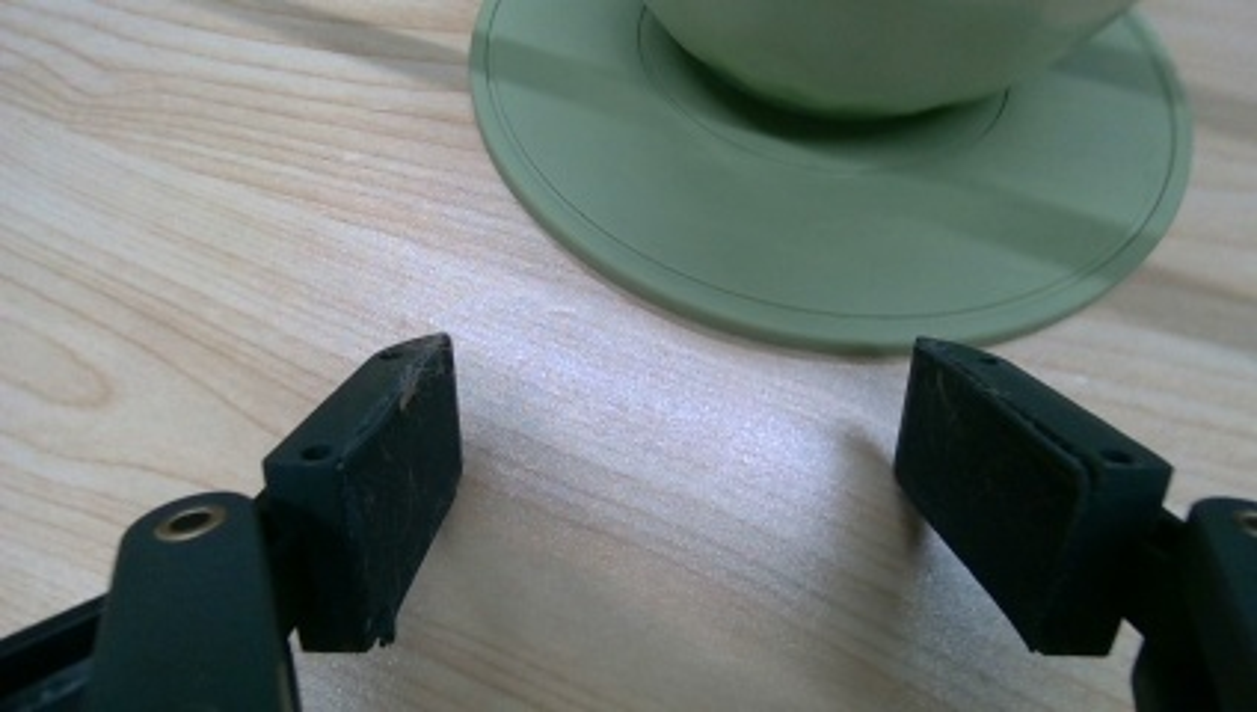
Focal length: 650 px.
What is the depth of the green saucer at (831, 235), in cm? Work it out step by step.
True size ≈ 14.0 cm
Edge pixels: (499, 168), (1183, 188)
Apparent size = √((1183 - 499)² + (188 - 168)²) = 684 px
Depth = focal length × true size / apparent size = 650 × 14.0 / 684 = 13.3 cm
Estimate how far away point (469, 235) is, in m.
0.126
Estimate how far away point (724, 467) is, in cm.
10.4
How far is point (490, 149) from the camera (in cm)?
13.3
